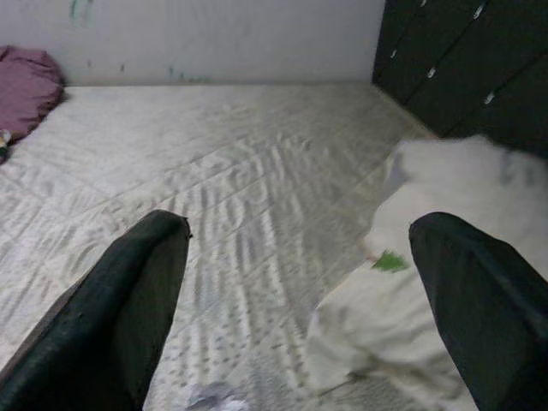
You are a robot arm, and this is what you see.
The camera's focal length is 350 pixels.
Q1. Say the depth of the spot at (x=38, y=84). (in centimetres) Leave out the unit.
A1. 116.9

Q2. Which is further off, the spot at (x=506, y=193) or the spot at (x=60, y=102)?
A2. spot at (x=60, y=102)

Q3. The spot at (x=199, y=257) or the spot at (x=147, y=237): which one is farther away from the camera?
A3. spot at (x=199, y=257)

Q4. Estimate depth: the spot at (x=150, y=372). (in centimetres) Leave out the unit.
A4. 7.7

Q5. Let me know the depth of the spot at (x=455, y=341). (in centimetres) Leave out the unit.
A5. 8.2

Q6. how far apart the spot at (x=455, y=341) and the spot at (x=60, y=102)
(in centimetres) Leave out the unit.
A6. 142.4

